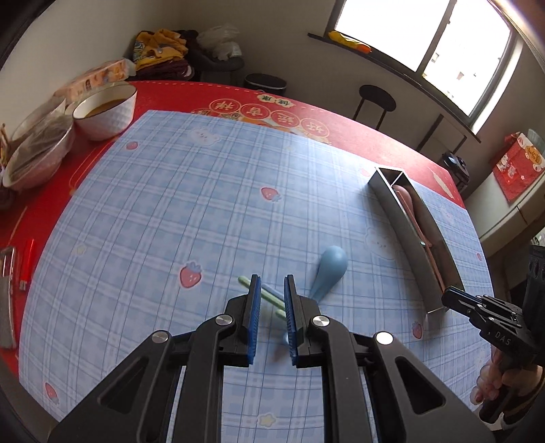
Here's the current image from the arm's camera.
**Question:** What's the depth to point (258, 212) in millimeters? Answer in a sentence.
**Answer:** The distance from the camera to point (258, 212) is 276 millimetres.

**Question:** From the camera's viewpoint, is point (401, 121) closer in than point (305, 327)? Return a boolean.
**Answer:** False

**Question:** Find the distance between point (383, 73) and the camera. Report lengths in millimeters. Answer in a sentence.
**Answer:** The distance between the lens and point (383, 73) is 857 millimetres.

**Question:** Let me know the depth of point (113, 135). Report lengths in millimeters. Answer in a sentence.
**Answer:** The camera is separated from point (113, 135) by 294 millimetres.

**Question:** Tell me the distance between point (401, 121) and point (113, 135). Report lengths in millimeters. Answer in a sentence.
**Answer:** distance from point (401, 121) to point (113, 135) is roughly 1533 millimetres

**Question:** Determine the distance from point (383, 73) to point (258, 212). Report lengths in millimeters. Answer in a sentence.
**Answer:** From point (383, 73) to point (258, 212) it is 1264 millimetres.

